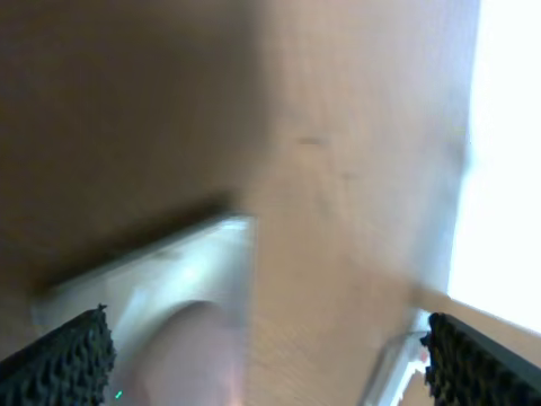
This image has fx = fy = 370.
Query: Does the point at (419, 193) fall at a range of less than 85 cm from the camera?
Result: yes
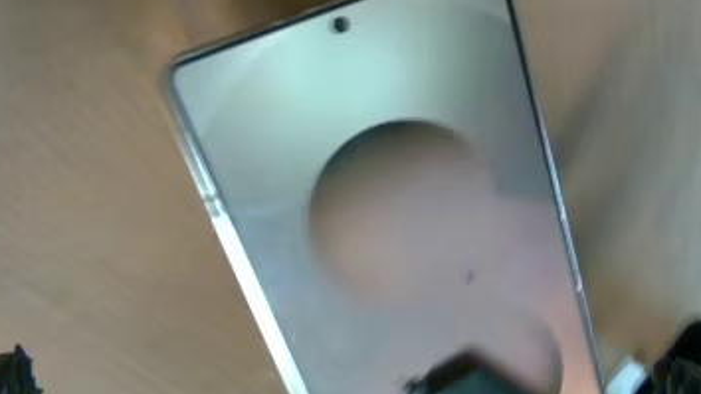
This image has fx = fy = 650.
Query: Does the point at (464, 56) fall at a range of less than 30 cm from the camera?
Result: yes
